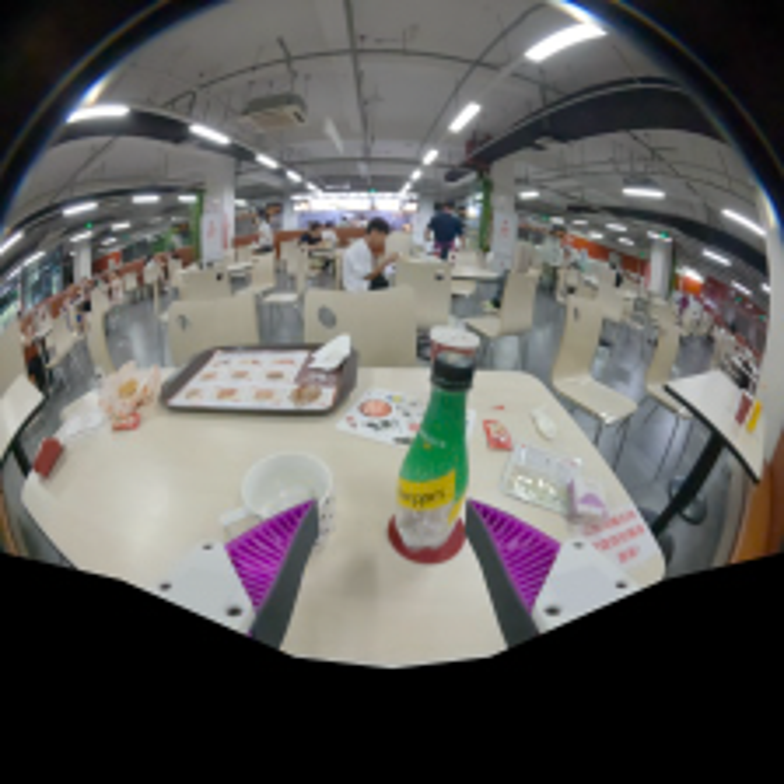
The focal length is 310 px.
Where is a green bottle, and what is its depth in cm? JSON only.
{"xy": [435, 474], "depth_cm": 18.7}
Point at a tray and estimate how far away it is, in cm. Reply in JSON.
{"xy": [344, 379], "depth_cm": 56.3}
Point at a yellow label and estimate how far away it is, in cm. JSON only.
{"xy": [421, 495], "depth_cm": 19.2}
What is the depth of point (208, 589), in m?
0.061
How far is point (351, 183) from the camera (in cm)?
639.2
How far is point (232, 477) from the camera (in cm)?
36.6
